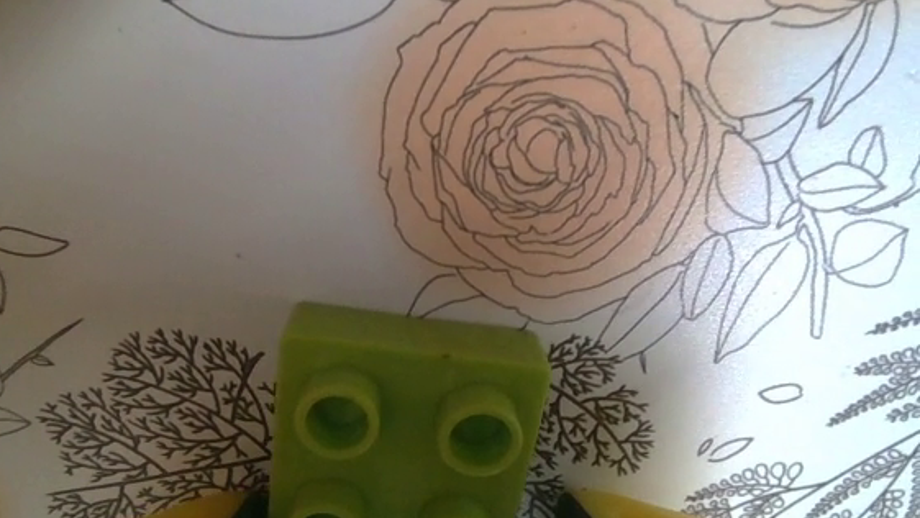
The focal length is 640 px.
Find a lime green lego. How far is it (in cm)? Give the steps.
Position in the image: (407, 417)
Edge pixels: (271, 490), (515, 507)
Apparent size = √((515 - 271)² + (507 - 490)²) = 245 px
Actual size ≈ 3.1 cm
Distance = focal length · actual size / apparent size = 640 · 3.1 / 245 = 8.1 cm
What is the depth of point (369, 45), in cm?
7.0
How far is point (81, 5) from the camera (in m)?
0.069
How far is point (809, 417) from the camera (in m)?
0.085
